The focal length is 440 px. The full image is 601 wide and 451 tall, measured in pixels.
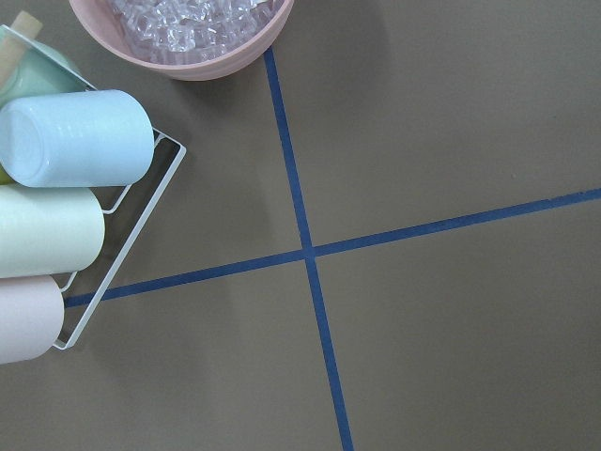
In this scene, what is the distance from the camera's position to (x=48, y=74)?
1.052 ft

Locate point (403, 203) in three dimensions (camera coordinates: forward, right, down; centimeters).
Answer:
(42.2, 9.9, -2.4)

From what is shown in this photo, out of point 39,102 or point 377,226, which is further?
point 377,226

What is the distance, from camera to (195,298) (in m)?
0.42

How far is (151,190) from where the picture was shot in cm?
43.2

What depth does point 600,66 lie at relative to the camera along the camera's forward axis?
421 mm

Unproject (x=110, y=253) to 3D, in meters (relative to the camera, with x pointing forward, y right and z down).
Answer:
(0.430, -0.188, 0.025)

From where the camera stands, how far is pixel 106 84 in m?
0.44

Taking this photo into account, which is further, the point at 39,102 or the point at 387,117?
the point at 387,117

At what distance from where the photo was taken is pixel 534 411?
1.322 ft

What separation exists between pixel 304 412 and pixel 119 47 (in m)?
0.37

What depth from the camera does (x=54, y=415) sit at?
1.392ft

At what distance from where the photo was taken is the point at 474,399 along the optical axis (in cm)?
40.6

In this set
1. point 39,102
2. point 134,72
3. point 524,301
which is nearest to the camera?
point 39,102

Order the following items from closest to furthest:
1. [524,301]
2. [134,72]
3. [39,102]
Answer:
[39,102], [524,301], [134,72]

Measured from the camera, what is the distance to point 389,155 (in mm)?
425

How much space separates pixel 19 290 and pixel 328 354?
0.26 m

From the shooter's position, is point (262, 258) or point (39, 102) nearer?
point (39, 102)

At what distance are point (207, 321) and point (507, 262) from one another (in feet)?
0.96

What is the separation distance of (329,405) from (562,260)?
25.9cm

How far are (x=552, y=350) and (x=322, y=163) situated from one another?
0.28m

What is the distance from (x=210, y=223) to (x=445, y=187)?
23.0 centimetres

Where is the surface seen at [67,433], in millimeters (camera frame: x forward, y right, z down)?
(423, -227, 200)
